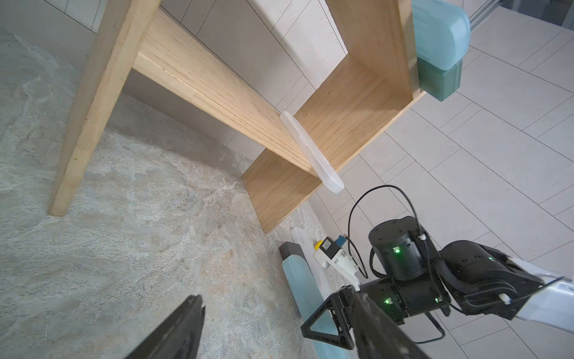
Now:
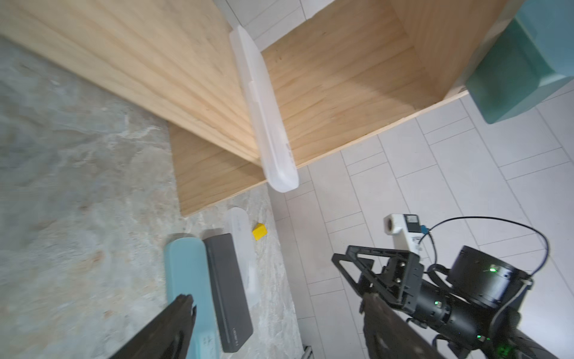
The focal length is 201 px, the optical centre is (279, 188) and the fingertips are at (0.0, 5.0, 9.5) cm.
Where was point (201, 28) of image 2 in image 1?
[268, 114]
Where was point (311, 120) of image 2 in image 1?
[336, 140]
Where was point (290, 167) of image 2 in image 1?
[335, 174]
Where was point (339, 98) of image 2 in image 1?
[349, 122]
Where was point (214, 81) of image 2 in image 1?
[280, 134]
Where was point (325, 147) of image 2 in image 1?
[350, 153]
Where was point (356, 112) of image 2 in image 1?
[363, 125]
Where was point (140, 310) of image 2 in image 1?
[258, 287]
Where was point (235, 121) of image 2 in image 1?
[294, 149]
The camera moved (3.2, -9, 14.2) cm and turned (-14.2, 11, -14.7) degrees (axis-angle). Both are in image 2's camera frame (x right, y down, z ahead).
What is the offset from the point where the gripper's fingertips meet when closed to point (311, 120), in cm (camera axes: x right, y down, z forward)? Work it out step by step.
In image 1: (336, 140)
Lens distortion: small, but non-square pixels can throw off triangulation
Depth ≈ 28.5 cm
Right of the camera ≈ 4.7 cm
Down from the camera ≈ -9.1 cm
Offset = (right, down, depth) - fingertips = (4.7, -9.1, 28.5) - (0.0, 5.0, 9.5) = (4.7, -14.1, 19.0) cm
Between the fingers? no
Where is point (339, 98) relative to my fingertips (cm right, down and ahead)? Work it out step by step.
In image 1: (349, 122)
Lens distortion: small, but non-square pixels can throw off triangulation
Depth ≈ 27.1 cm
Right of the camera ≈ 8.1 cm
Down from the camera ≈ -11.3 cm
Offset = (right, down, depth) - fingertips = (8.1, -11.3, 27.1) - (0.0, 5.0, 9.5) = (8.1, -16.3, 17.6) cm
Between the fingers? no
